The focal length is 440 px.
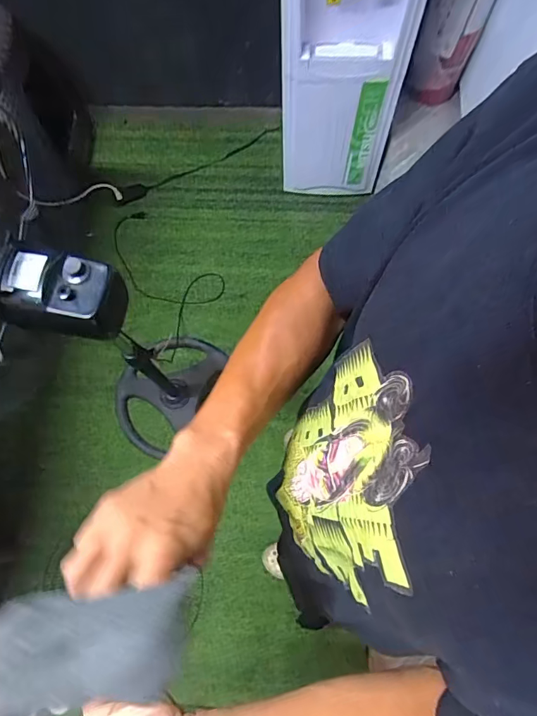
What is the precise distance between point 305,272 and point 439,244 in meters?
0.175

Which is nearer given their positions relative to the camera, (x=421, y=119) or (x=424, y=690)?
(x=424, y=690)

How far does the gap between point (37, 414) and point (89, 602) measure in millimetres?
1258

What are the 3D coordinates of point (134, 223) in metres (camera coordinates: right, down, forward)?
(-0.467, -0.444, 1.599)

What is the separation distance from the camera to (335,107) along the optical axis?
1246mm

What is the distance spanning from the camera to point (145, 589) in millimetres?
253

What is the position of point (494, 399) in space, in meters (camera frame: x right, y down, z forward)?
(0.097, 0.020, 0.189)

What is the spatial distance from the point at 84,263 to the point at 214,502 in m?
0.426

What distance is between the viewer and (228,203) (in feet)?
5.337

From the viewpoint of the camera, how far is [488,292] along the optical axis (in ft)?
0.691

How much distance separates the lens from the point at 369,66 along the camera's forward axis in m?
1.145

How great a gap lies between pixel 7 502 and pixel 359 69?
4.879 ft

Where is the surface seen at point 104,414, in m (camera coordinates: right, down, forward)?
(-0.534, 0.197, 1.410)

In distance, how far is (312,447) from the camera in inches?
13.71

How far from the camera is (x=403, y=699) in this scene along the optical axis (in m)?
0.287

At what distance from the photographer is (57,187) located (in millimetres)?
1512

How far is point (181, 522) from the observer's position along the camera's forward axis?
0.283m

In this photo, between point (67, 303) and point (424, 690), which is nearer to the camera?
point (424, 690)

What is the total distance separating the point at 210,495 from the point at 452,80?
56.12 inches

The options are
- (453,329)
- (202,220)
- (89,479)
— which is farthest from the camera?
(202,220)

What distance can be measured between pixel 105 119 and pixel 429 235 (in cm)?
173.1

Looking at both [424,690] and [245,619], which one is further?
[245,619]

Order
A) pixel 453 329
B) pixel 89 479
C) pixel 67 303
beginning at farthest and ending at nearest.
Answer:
pixel 89 479
pixel 67 303
pixel 453 329
